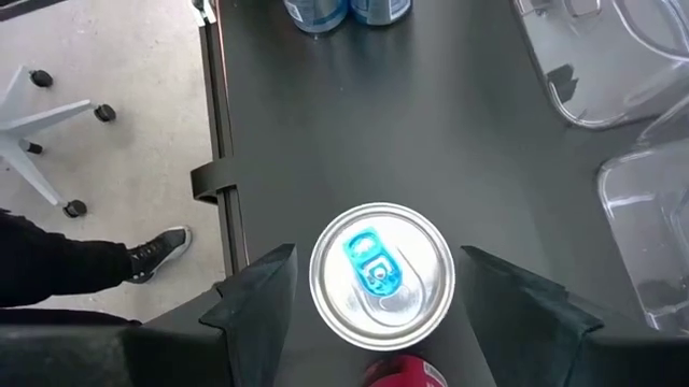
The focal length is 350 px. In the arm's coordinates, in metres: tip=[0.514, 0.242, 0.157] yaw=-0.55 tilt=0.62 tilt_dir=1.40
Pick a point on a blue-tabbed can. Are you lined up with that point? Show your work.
Blue-tabbed can: pixel (380, 275)
Where the gripper would land if it went straight down: (388, 258)
Error right in the image ≈ -0.003 m
Error up in the image ≈ -0.007 m
Image right, in the arm's axes = (cos(yaw), sin(yaw)) = (cos(-0.55), sin(-0.55)) = (0.853, -0.523)
Image up, in the arm's axes = (-sin(yaw), cos(yaw)) = (0.523, 0.853)
Move = error right × image right + error up × image up = -0.003 × (0.853, -0.523) + (-0.007) × (0.523, 0.853) = (-0.006, -0.004) m
Target = tip + move = (0.514, 0.242) + (-0.006, -0.004) = (0.508, 0.238) m
Length of the move = √((-0.006)² + (-0.004)²) = 0.007 m
Lined up (within 0.02 m)? 0.007 < 0.02, so yes
